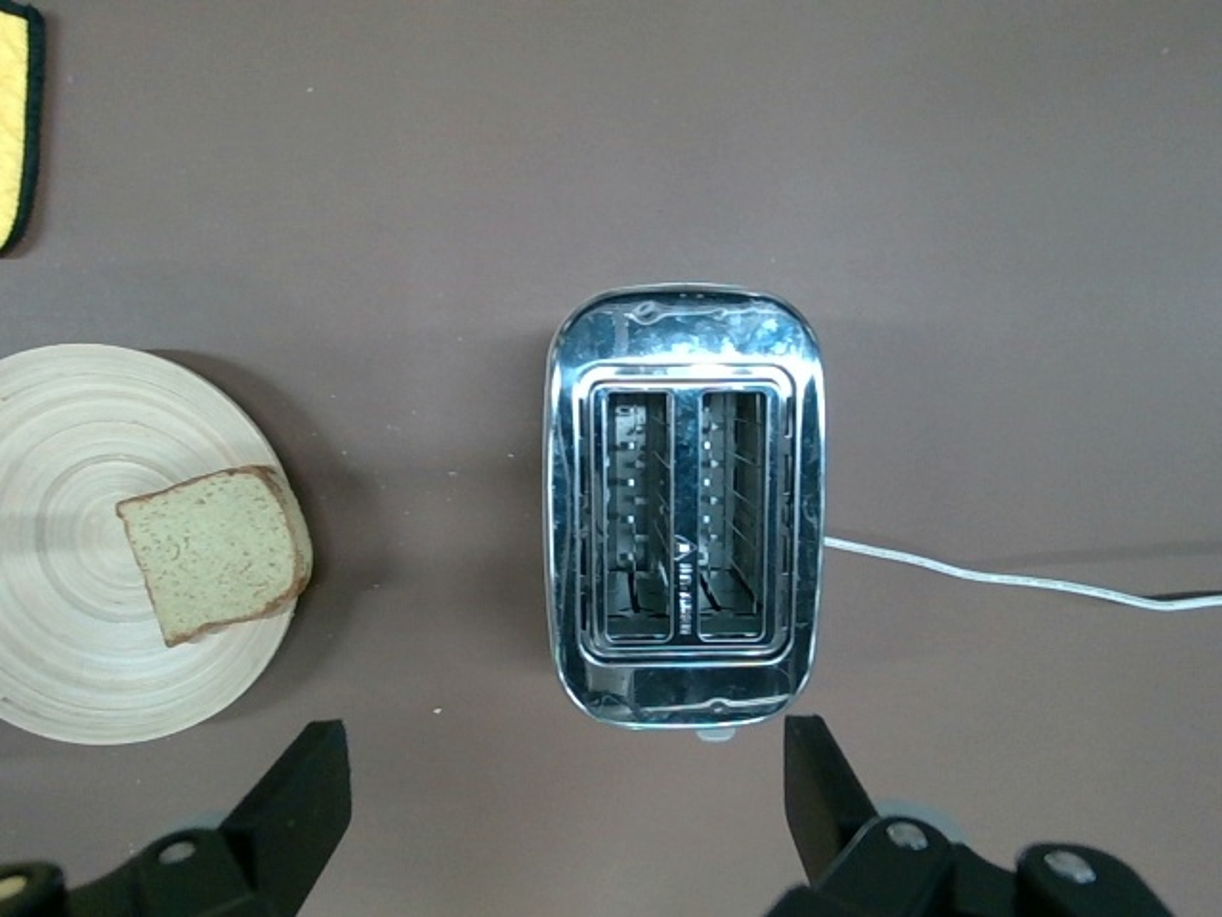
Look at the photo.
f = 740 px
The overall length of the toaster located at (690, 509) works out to 0.249 m.
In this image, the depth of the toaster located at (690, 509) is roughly 0.407 m.
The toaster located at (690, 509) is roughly 0.154 m across.
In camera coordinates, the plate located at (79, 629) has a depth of 0.575 m.
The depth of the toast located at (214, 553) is 0.540 m.
